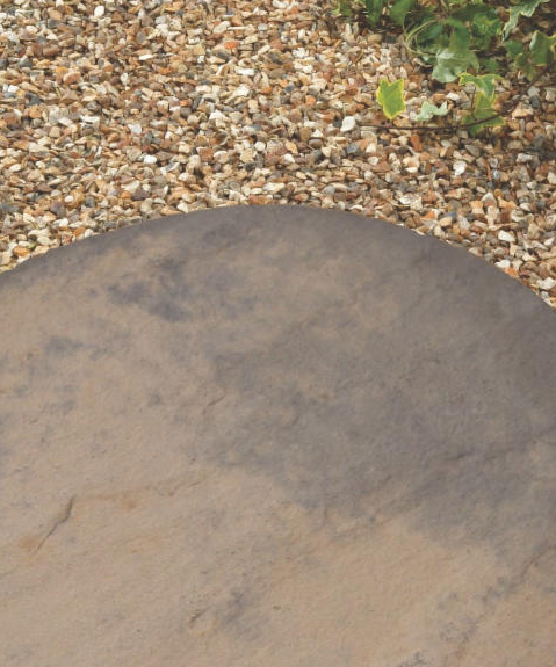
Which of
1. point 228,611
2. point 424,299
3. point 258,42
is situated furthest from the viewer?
point 258,42

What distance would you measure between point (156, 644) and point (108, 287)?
2.33 ft

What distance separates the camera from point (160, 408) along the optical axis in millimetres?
2394

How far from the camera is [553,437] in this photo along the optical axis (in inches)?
92.4

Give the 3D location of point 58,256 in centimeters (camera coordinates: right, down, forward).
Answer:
(-39, -14, 264)

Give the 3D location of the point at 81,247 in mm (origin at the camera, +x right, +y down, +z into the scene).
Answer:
(-354, -155, 2657)

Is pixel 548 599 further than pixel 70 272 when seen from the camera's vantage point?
No

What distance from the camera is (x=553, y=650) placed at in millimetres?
2108

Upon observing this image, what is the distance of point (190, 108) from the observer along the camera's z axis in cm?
293

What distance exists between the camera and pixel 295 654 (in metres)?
2.10

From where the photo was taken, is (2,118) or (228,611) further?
(2,118)

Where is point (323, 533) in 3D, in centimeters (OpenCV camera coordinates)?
(7, 30, 224)

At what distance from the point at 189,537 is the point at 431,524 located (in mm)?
362

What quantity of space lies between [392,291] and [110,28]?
97 cm

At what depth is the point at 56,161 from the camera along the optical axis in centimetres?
284

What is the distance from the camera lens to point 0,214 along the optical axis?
108 inches

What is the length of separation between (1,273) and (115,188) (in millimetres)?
289

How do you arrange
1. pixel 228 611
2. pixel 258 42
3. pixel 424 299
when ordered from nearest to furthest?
pixel 228 611, pixel 424 299, pixel 258 42

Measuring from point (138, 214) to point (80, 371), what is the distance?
1.32ft

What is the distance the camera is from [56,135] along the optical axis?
2888mm

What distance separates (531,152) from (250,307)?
2.22 ft

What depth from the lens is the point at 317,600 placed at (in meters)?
2.16
